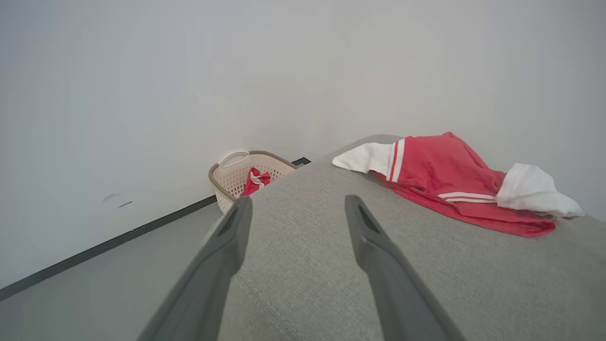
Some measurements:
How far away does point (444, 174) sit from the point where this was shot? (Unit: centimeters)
approximately 33.0 cm

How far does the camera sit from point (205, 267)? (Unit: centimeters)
approximately 6.8 cm

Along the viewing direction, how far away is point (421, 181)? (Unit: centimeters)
approximately 32.4 cm

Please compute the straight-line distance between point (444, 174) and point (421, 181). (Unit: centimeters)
approximately 3.9 cm

